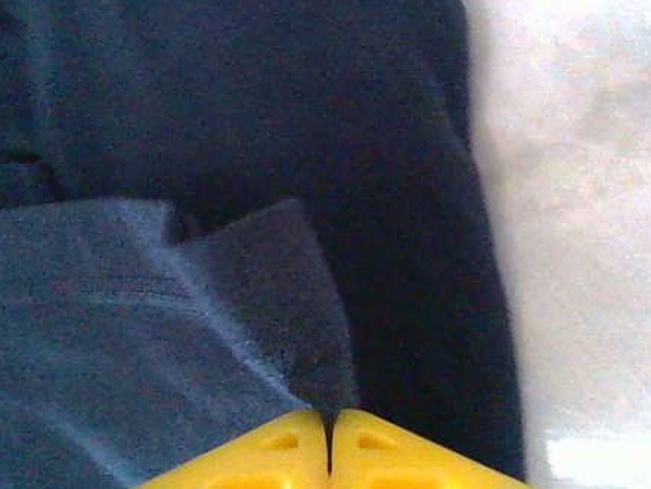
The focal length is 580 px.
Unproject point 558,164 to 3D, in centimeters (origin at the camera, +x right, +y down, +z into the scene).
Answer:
(4.9, -1.7, 12.2)

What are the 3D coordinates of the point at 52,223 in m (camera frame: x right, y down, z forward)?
(-0.065, -0.005, 0.137)

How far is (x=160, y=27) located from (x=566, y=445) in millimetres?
137

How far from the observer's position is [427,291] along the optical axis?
0.424 ft

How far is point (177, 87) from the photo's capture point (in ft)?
0.440

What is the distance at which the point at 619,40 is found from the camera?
0.363ft

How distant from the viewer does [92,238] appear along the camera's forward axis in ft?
0.442

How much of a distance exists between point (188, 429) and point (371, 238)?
0.064 meters

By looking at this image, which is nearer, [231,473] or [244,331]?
[231,473]

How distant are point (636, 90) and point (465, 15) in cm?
3.7

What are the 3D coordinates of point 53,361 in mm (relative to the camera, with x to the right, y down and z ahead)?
(-69, 30, 148)

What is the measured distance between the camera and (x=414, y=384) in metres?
0.135

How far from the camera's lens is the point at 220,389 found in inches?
5.29

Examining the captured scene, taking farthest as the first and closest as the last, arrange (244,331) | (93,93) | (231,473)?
(93,93) → (244,331) → (231,473)

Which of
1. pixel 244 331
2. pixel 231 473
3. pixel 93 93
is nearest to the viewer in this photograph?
pixel 231 473

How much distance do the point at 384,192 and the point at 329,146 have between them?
0.016 metres

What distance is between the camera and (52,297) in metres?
0.142

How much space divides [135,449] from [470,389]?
0.085 m

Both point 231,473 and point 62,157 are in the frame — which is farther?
point 62,157

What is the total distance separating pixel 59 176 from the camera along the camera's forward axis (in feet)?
0.505

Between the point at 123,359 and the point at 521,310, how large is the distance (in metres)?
0.096

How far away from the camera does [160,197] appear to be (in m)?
0.142
